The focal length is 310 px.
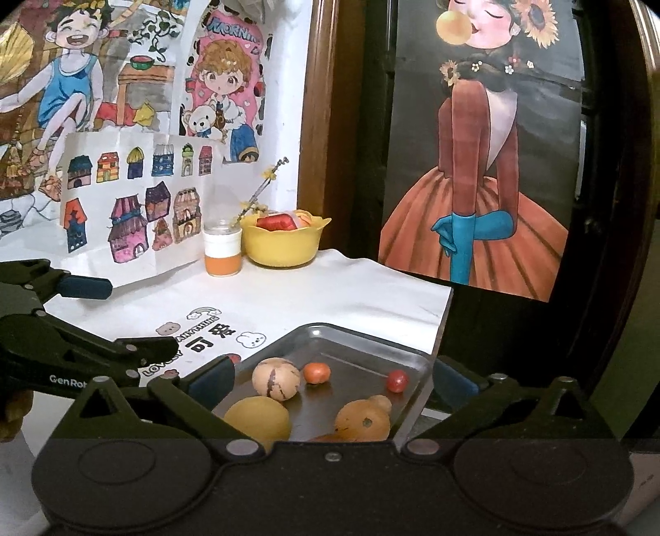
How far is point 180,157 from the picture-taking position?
0.503 meters

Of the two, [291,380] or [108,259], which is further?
[108,259]

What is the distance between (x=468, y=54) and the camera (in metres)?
0.674

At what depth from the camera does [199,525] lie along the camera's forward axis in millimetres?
33

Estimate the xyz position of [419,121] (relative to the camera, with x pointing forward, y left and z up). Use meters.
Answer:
(0.814, -0.260, 0.492)

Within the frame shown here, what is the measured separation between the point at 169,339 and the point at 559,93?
108.9 centimetres

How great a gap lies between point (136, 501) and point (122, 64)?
0.580 metres

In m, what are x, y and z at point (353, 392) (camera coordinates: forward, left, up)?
(0.333, -0.022, -0.123)

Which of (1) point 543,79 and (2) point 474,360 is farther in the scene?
(2) point 474,360

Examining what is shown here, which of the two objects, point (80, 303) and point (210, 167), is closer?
point (80, 303)

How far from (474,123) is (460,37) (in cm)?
30.3

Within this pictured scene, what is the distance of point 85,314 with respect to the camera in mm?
391

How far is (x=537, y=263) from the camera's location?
814 millimetres

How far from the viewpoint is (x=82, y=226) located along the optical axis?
0.360 meters

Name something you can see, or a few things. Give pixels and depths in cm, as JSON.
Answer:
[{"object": "yellow bowl", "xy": [282, 245], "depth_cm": 63.8}, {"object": "yellow fruit", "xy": [258, 418], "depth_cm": 22.6}, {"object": "metal tray", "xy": [373, 342], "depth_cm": 40.7}, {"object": "pale round fruit", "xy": [275, 378], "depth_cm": 29.6}, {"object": "white-and-orange cup", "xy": [222, 251], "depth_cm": 59.9}, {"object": "desk", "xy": [314, 288], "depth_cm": 60.8}]

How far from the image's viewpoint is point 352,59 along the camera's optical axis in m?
0.728

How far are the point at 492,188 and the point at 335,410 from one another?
0.801 meters

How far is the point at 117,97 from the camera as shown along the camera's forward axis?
339 millimetres
